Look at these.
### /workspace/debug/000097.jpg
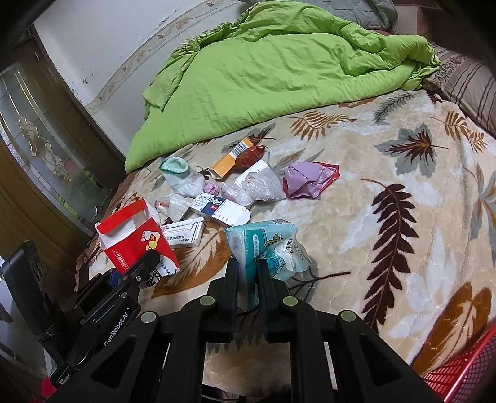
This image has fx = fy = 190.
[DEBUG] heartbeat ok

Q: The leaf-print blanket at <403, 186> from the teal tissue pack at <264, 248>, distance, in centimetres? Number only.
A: 21.4
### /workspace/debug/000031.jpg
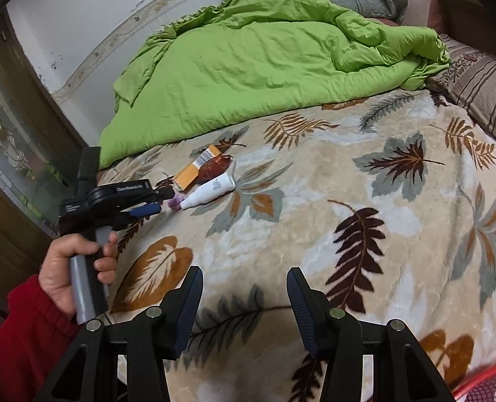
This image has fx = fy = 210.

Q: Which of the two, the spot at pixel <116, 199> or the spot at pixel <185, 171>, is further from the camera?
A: spot at pixel <185, 171>
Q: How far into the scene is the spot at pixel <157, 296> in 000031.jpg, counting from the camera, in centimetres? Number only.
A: 24.1
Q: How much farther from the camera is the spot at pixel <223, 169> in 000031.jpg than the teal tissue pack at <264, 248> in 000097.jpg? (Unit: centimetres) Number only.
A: 26.1
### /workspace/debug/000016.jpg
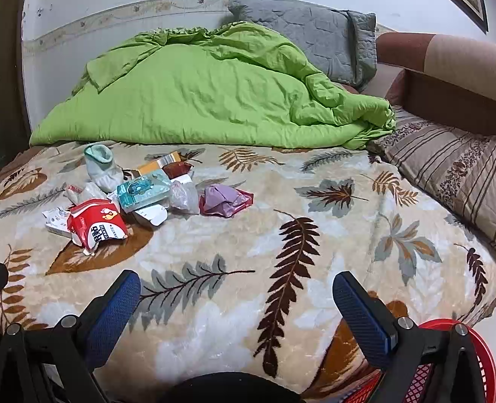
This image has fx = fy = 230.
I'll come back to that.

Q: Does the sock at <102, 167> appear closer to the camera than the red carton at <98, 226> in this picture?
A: no
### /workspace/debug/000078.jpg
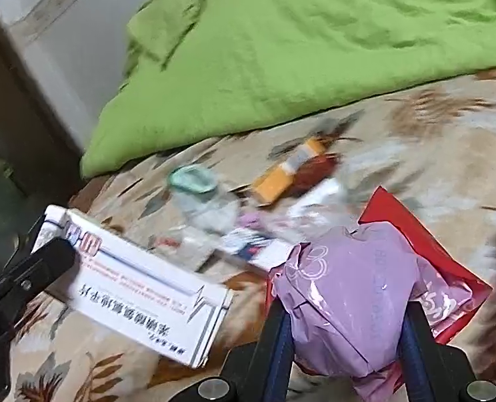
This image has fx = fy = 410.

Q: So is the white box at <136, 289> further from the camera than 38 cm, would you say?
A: no
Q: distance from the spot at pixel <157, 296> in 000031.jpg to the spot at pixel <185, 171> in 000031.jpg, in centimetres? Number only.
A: 22.4
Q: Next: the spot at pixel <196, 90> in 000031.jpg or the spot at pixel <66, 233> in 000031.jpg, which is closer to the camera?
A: spot at pixel <66, 233> in 000031.jpg
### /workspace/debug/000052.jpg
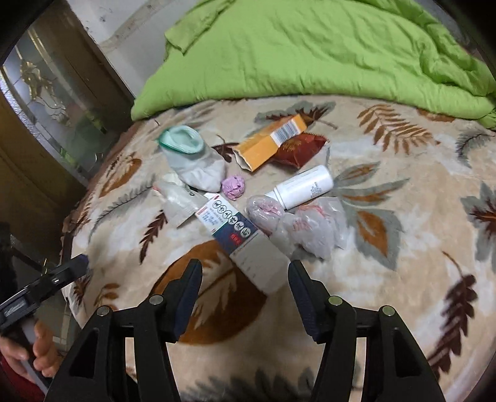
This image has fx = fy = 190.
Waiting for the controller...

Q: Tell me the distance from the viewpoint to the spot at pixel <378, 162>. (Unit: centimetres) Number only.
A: 19.0
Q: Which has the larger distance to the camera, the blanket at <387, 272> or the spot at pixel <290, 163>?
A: spot at pixel <290, 163>
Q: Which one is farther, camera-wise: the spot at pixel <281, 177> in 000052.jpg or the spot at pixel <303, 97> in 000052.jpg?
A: spot at pixel <303, 97> in 000052.jpg
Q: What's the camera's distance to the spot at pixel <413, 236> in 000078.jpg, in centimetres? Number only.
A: 13.0
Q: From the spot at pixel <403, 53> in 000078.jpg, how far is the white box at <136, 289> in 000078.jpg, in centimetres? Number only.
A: 54.2
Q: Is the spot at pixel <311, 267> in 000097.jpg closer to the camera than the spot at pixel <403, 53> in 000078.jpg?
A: yes
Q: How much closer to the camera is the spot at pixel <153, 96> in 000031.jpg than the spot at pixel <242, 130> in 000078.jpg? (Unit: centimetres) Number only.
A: 16.1
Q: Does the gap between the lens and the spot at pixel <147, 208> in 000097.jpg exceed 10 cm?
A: yes
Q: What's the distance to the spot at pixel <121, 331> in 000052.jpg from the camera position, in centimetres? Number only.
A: 5.9
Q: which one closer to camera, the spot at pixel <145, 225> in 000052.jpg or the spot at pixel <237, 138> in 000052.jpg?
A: spot at pixel <145, 225> in 000052.jpg
